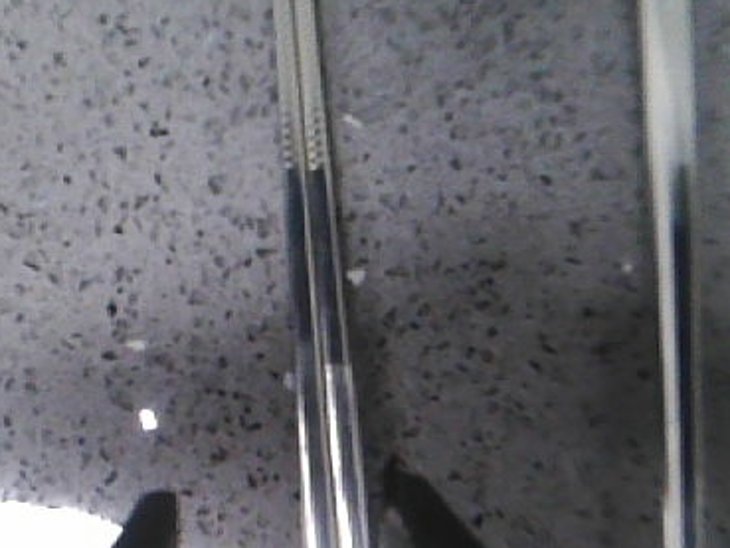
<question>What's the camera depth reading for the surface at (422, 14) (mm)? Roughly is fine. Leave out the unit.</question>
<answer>177</answer>
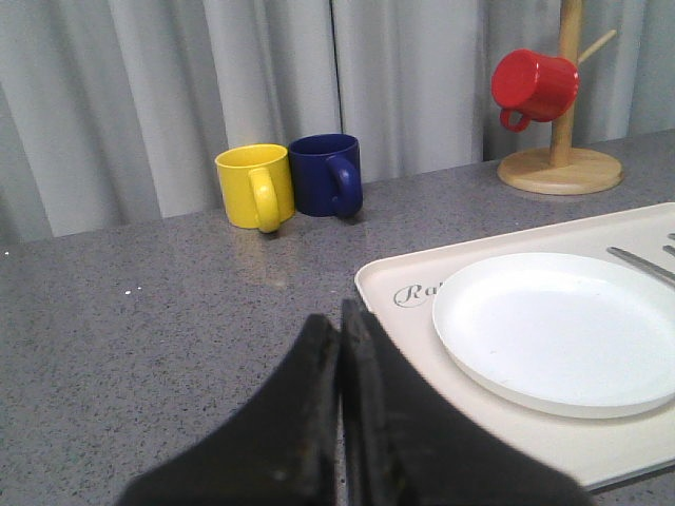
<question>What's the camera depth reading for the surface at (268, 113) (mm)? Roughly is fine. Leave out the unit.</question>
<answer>671</answer>
